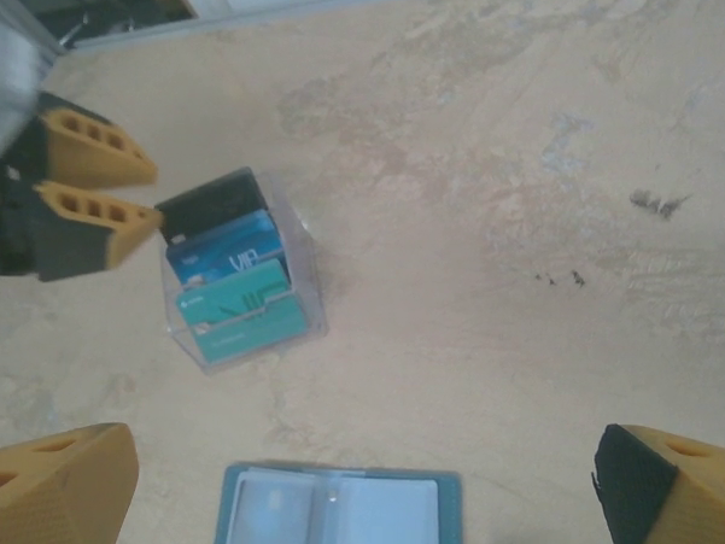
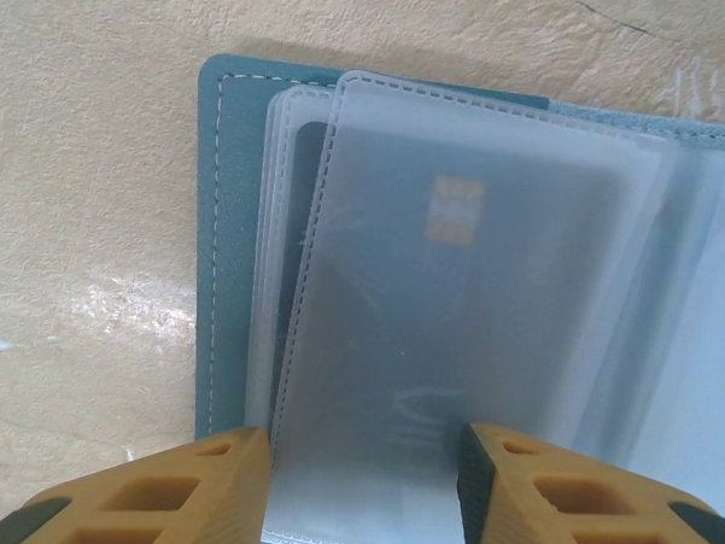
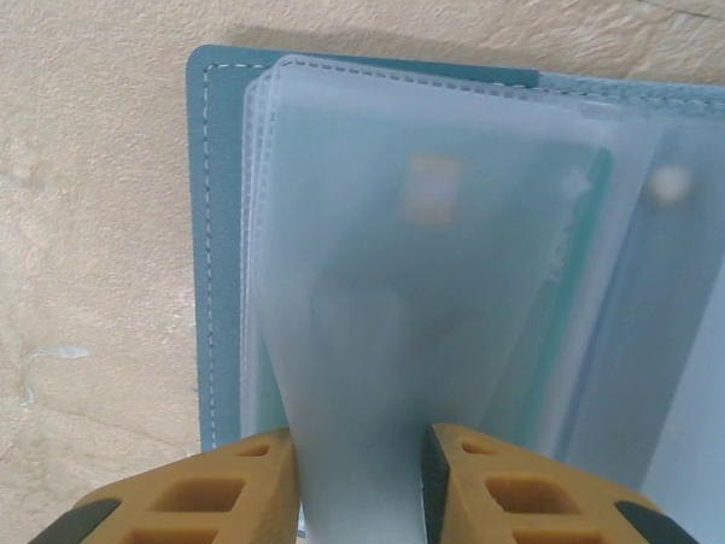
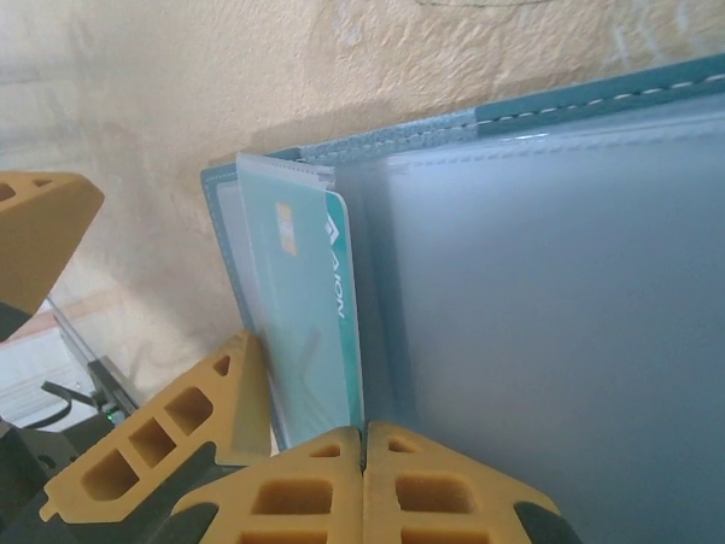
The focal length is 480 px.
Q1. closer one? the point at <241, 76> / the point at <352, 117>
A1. The point at <352, 117> is closer.

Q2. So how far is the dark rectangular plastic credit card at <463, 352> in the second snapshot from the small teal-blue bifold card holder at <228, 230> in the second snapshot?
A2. That's roughly 0.050 m.

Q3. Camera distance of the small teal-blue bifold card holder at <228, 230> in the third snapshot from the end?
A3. Looks like 0.089 m.

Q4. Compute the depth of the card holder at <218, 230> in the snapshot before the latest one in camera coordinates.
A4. 0.096 m or so.

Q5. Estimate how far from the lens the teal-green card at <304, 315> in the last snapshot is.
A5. The depth is 0.107 m.

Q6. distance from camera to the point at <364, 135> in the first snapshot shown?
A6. 0.438 m from the camera.

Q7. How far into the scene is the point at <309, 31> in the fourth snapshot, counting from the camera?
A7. About 0.093 m.

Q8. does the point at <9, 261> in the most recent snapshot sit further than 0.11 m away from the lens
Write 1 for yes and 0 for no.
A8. 1

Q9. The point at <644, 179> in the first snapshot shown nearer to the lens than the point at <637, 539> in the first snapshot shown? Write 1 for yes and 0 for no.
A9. 0

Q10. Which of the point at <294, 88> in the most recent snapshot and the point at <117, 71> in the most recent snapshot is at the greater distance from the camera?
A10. The point at <117, 71> in the most recent snapshot.

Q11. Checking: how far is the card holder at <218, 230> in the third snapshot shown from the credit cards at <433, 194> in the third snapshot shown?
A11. Straight line: 0.044 m.

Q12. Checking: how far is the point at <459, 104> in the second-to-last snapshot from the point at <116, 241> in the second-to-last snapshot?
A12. About 0.077 m apart.

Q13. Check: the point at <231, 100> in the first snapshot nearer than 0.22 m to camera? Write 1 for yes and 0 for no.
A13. 0

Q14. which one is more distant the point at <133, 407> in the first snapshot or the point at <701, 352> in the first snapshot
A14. The point at <133, 407> in the first snapshot is the farther one.

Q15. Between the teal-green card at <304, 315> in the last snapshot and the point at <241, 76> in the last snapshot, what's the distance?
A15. Straight line: 0.060 m.

